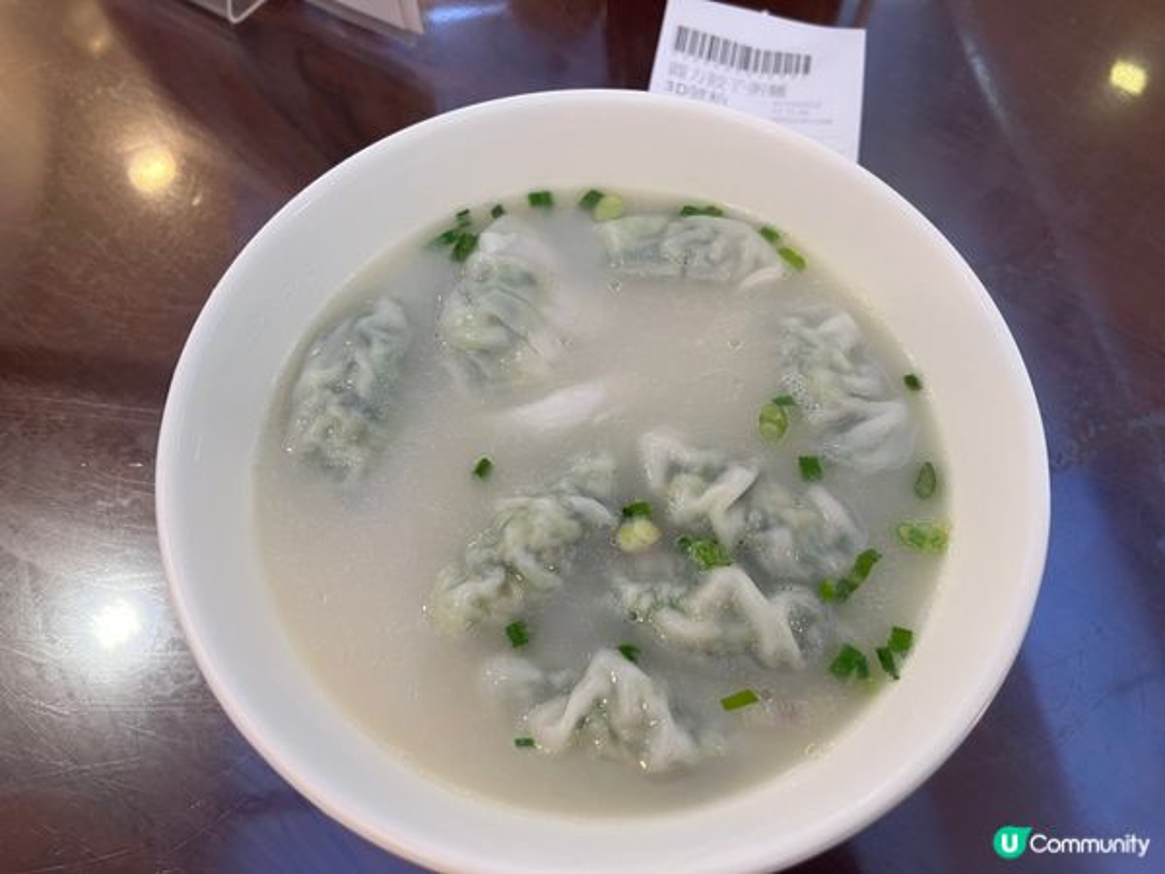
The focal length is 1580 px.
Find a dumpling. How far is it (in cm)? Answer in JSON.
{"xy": [752, 509], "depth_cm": 41.7}
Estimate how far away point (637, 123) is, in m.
0.450
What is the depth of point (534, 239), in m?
0.469
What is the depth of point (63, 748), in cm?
44.3
